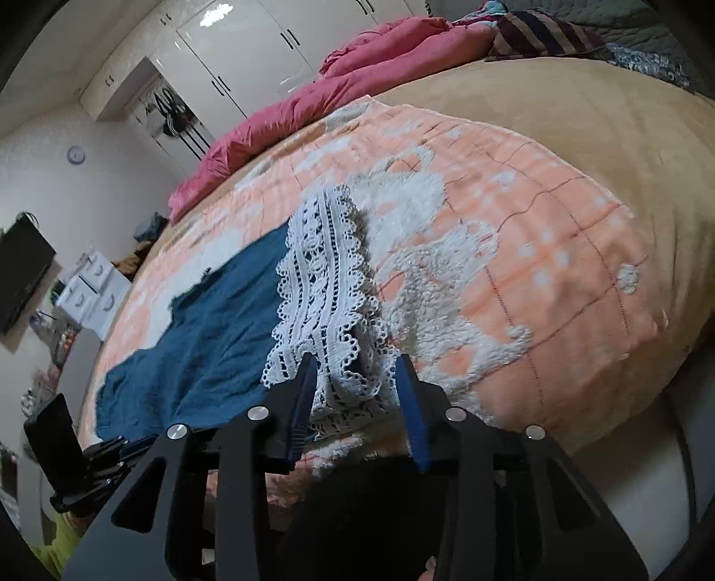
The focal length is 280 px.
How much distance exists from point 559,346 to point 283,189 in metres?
0.467

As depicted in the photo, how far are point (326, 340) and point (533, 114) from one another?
0.363 m

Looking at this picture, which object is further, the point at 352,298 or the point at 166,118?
the point at 166,118

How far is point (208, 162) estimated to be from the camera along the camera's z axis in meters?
1.026

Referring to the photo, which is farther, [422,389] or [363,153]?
[363,153]

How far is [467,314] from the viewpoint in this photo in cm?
14.7

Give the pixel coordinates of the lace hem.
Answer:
(325, 286)

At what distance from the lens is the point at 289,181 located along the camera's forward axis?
469 mm

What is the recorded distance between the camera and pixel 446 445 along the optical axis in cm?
6.5

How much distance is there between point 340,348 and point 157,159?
3.978m

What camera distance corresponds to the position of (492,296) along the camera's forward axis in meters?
0.143

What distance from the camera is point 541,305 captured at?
0.124 m

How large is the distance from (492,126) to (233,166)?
1101mm

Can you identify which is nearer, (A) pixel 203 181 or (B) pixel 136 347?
(B) pixel 136 347

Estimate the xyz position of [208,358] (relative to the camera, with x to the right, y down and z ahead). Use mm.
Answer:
(-146, 64, 239)

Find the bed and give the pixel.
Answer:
(558, 233)

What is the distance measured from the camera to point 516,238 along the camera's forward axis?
15.0cm

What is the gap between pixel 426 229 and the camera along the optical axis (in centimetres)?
19.7

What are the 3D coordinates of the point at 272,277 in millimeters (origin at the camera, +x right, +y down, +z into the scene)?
(-75, -15, 240)
